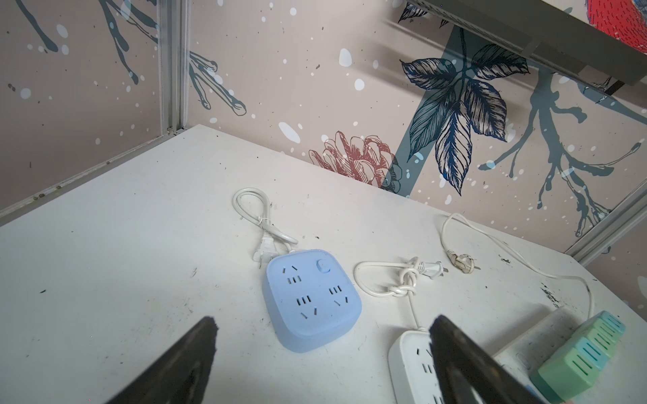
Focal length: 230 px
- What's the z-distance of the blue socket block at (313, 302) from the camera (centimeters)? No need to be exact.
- Around 24 cm.
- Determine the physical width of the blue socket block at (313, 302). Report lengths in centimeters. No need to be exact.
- Around 10 cm.
